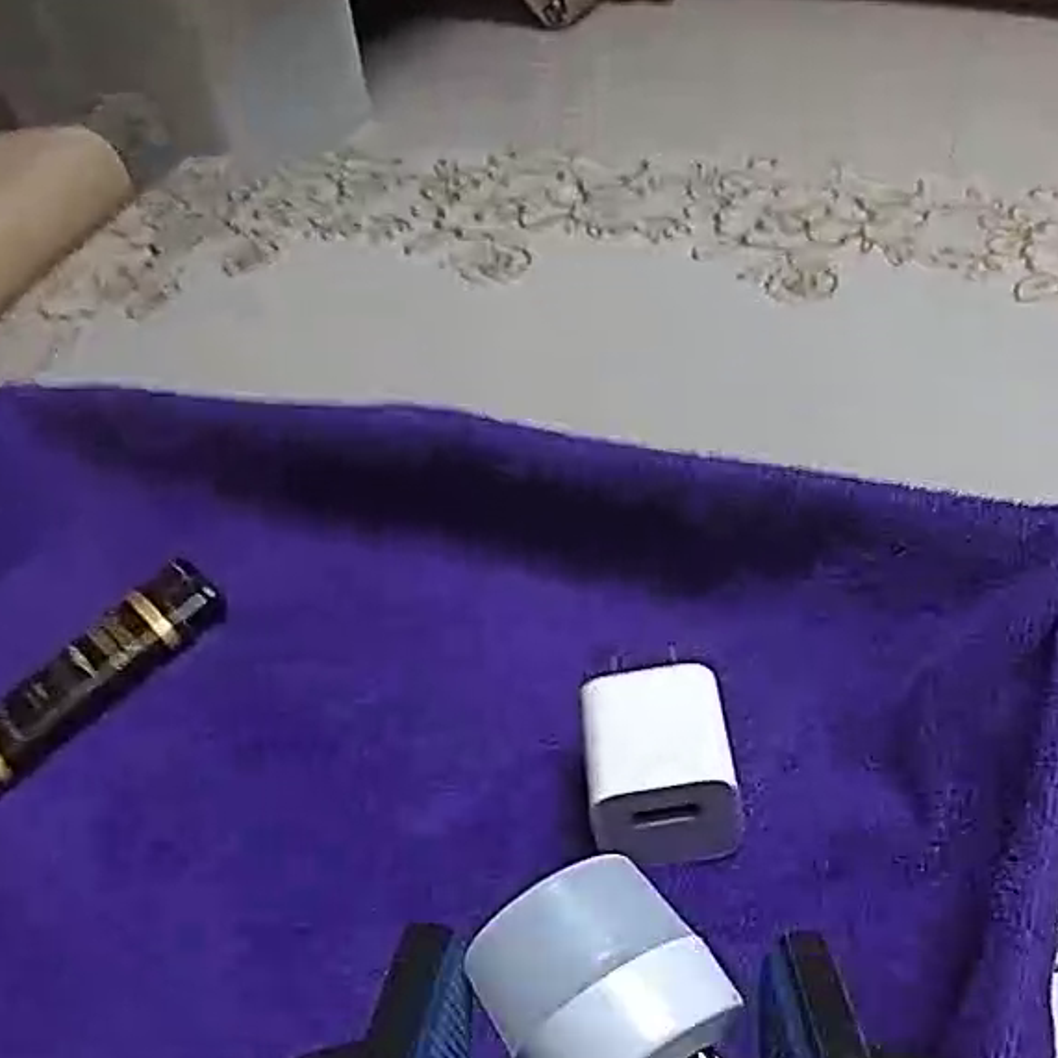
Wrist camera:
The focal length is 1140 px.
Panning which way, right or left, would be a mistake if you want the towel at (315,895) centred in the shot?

right

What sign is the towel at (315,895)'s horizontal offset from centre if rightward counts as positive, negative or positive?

negative

